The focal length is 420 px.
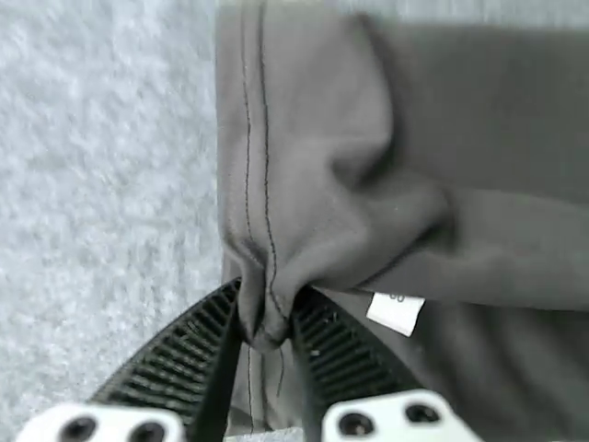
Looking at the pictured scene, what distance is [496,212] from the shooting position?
162 mm

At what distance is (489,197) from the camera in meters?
0.163

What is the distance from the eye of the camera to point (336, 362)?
3.56 inches

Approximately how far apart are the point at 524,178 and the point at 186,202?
0.444ft

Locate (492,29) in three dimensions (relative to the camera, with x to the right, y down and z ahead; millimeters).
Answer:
(80, -72, 161)

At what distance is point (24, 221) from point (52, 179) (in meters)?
0.022

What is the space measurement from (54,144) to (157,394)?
134mm

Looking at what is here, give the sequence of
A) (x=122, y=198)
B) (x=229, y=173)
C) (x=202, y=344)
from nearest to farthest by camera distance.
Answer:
1. (x=202, y=344)
2. (x=229, y=173)
3. (x=122, y=198)

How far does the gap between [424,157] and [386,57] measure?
0.040 meters

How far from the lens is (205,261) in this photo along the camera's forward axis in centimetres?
17.8

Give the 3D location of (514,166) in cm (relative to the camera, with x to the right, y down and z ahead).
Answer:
(9.0, -2.0, 16.4)

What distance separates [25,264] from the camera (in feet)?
0.595

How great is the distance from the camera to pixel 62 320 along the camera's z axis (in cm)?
18.4

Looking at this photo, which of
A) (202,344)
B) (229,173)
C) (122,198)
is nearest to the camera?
(202,344)

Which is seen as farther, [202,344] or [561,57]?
[561,57]

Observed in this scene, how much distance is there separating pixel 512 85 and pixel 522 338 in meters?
0.098

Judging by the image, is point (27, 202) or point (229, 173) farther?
point (27, 202)

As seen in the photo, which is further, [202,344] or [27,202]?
[27,202]

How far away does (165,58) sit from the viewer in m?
0.170

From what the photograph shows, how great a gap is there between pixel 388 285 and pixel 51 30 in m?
0.168

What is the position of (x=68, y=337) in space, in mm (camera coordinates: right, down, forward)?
(-94, 53, 185)

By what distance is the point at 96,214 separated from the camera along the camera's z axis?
17.8cm

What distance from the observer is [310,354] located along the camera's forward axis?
9.4 centimetres
